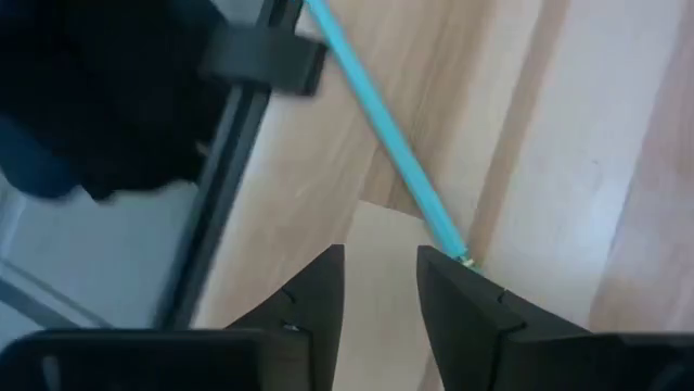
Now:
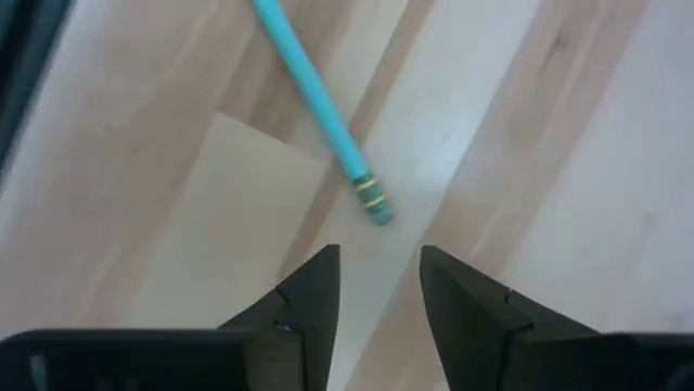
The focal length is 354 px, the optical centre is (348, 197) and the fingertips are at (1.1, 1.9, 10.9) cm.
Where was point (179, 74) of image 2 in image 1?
[326, 176]
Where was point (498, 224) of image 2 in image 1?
[687, 311]
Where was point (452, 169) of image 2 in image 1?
[608, 238]
